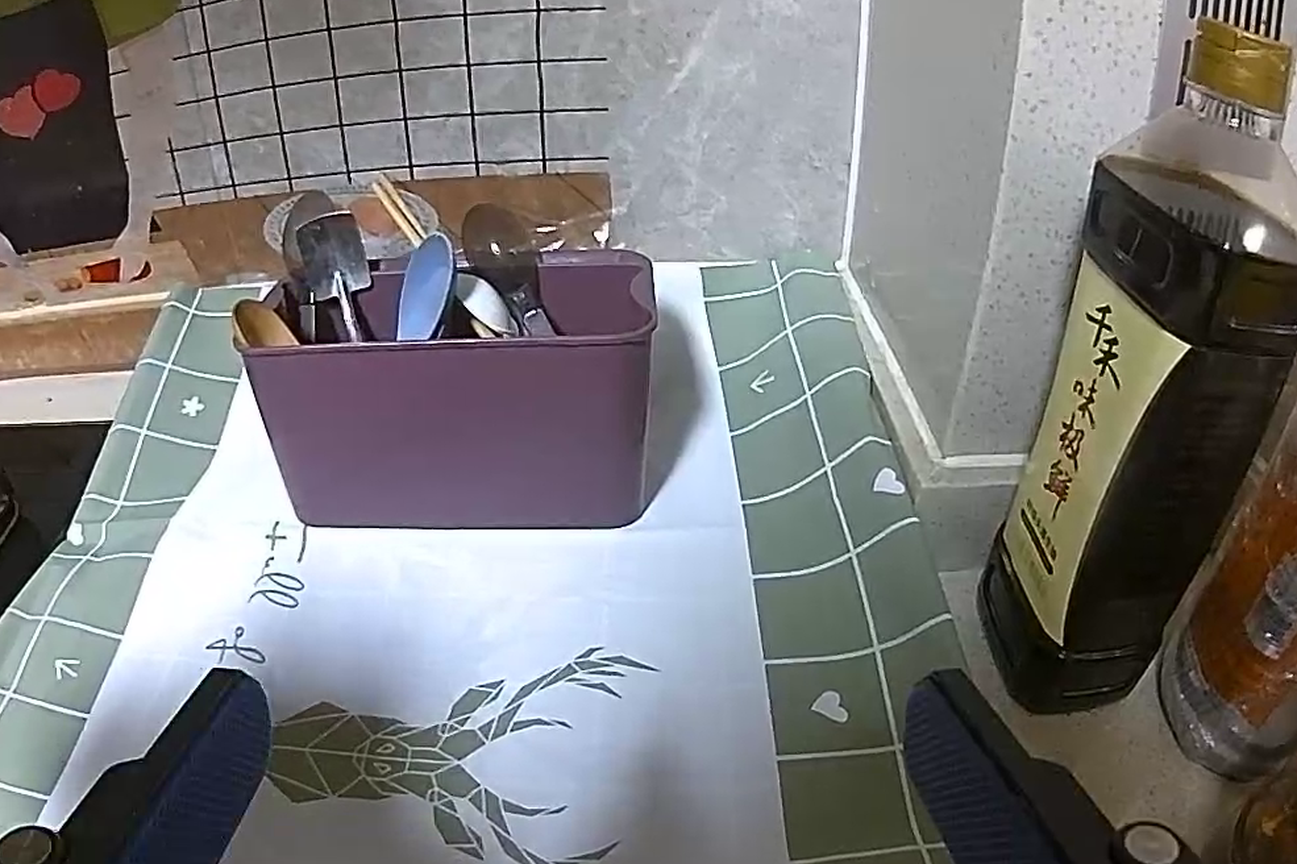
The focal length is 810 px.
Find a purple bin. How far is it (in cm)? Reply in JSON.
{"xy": [527, 427], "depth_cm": 35.5}
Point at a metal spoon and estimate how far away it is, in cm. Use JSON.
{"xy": [506, 266], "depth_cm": 39.1}
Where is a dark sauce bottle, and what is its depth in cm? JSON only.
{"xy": [1200, 290], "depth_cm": 17.5}
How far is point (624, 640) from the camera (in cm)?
33.6
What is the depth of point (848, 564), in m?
0.345
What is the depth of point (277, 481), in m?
0.423
